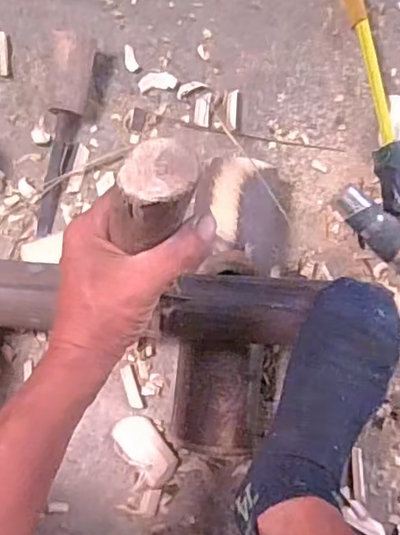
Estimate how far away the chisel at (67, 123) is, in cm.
59.2
